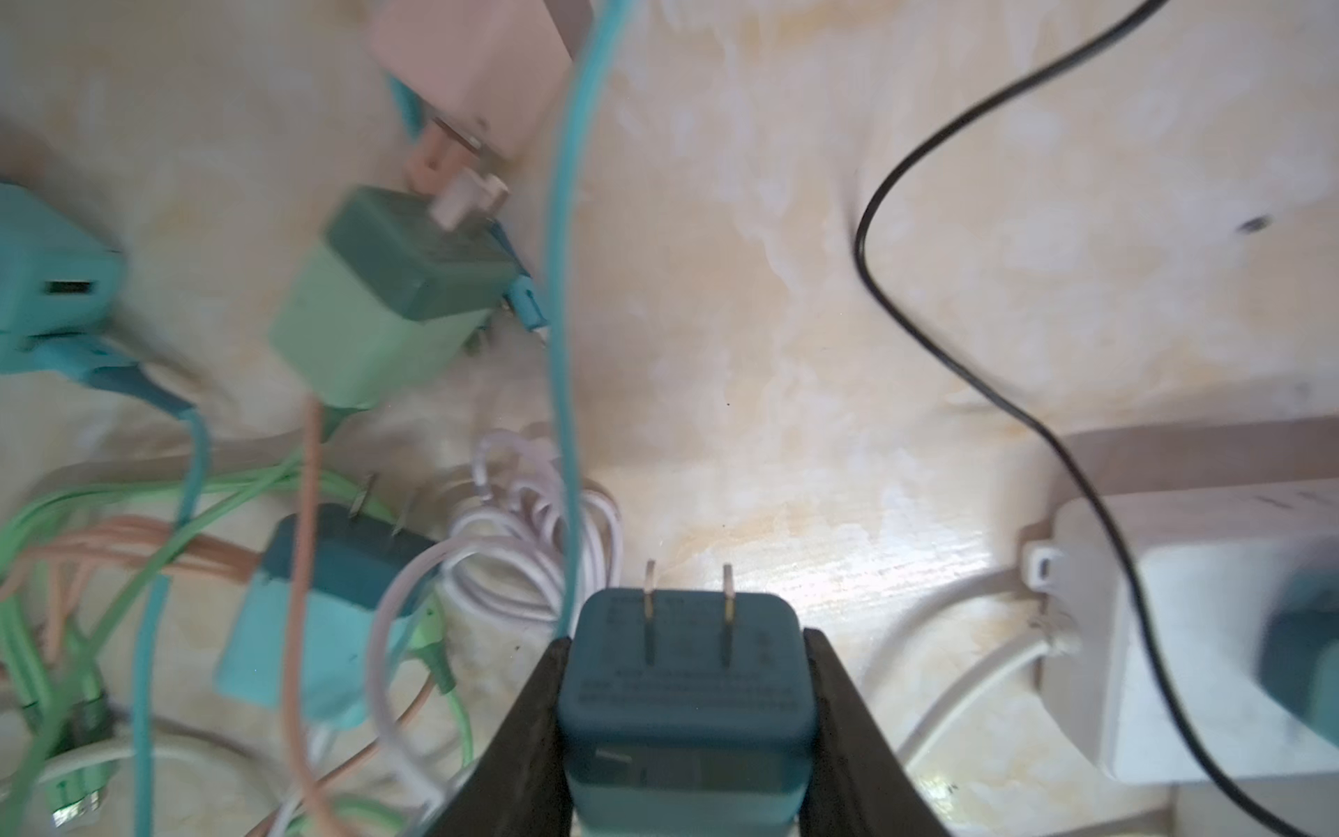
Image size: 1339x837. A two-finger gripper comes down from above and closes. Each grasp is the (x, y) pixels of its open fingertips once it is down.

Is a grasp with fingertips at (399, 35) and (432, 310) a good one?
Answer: No

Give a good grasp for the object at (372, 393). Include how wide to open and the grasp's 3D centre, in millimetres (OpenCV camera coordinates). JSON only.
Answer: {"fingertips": [[425, 167], [440, 417]], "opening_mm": 63, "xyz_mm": [-67, -26, 129]}

